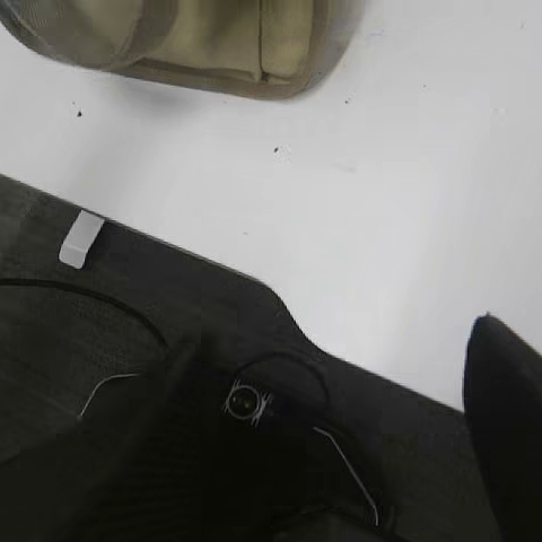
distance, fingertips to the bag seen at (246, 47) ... 278 millimetres
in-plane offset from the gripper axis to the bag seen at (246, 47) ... 54 millimetres left; 45 millimetres up
